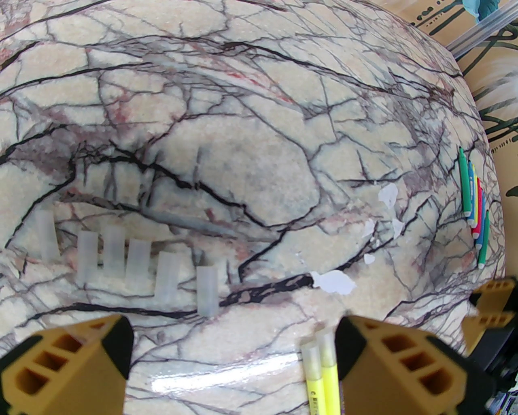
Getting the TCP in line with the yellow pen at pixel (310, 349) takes 2.8 in to the right and 4.6 in down.
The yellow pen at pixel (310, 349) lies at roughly 7.6 in from the camera.
